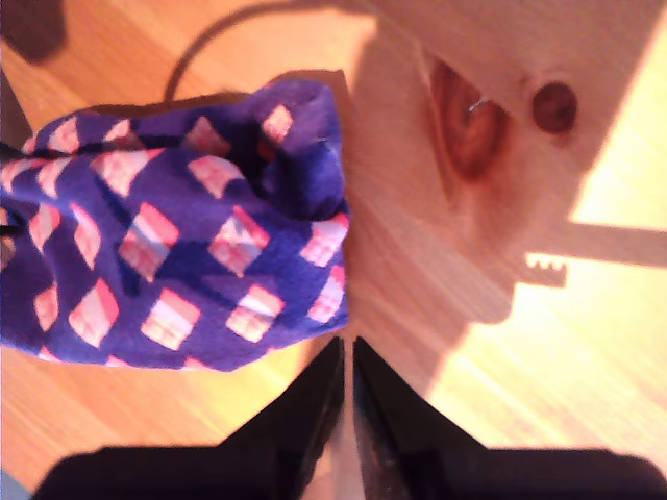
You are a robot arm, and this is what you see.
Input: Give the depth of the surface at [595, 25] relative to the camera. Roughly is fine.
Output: approximately 14 centimeters
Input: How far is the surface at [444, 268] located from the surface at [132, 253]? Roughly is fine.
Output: approximately 11 centimeters
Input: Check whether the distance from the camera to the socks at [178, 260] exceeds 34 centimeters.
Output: no
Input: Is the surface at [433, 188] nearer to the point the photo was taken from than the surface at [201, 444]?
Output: yes
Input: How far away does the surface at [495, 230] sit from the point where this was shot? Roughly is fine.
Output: approximately 17 centimeters
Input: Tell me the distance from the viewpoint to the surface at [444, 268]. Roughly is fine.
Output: approximately 18 centimeters
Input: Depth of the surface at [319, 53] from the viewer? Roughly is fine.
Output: approximately 16 centimeters
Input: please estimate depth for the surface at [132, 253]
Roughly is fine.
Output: approximately 16 centimeters
